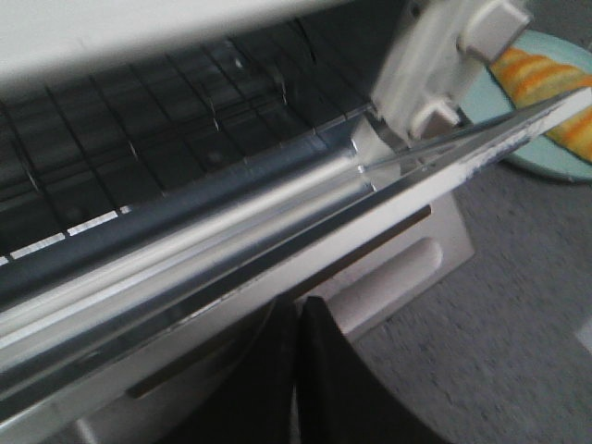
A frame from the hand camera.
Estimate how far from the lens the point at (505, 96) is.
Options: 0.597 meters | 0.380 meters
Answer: 0.380 meters
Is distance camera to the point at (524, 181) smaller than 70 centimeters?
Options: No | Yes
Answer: Yes
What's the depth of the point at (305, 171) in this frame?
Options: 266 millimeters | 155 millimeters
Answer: 266 millimeters
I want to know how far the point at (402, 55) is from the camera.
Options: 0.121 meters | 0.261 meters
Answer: 0.261 meters
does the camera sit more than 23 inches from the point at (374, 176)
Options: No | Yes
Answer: No
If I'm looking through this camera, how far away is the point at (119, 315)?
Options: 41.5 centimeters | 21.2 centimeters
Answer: 21.2 centimeters
